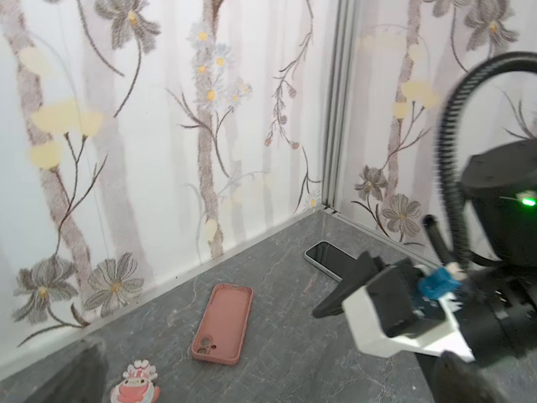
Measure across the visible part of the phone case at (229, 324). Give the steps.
Actual span: about 7.6 cm
Edges: (202, 319), (245, 328)
Span in pixels = sqrt((245 - 202)^2 + (328 - 319)^2) = 44 px
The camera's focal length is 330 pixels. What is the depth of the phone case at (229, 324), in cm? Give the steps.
Distance from the camera = focal length * actual span / span in pixels = 330 * 7.6 / 44 = 57.0 cm
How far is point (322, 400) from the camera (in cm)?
44.5
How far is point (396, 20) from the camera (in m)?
0.728
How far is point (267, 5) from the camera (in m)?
0.662
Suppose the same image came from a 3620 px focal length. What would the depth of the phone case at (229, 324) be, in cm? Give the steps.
Distance from the camera = focal length * actual span / span in pixels = 3620 * 7.6 / 44 = 625.3 cm
